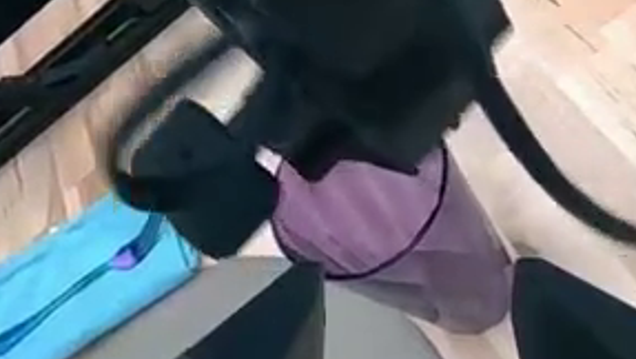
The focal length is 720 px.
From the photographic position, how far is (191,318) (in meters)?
0.550

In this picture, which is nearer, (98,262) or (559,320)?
(559,320)

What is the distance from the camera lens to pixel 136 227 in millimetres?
608

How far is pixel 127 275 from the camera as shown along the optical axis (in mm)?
595

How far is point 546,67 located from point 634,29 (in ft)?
0.201

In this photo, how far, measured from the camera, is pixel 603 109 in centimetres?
45.0

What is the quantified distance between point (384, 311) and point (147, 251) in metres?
0.224

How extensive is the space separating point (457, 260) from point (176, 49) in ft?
1.469

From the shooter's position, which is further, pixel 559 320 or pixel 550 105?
pixel 550 105

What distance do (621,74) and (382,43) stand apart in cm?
33.0

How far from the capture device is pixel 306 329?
0.272ft

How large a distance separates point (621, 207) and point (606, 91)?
8.1cm

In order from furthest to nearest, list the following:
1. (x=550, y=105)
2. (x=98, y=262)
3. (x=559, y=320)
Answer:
(x=98, y=262), (x=550, y=105), (x=559, y=320)

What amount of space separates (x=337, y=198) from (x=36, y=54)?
0.603m

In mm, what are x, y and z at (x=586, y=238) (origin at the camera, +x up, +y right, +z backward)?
(-35, 160, -422)

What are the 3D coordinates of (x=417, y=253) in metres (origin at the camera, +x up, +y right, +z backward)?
(-0.031, 0.043, -0.306)

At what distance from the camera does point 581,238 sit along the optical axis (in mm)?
423

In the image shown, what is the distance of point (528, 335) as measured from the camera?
0.321 feet

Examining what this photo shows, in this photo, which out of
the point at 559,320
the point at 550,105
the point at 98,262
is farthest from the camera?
the point at 98,262

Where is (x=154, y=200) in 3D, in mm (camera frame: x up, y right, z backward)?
(-8, -60, -269)

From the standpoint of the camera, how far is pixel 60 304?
0.620m

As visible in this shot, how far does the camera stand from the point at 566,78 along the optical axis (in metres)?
0.473
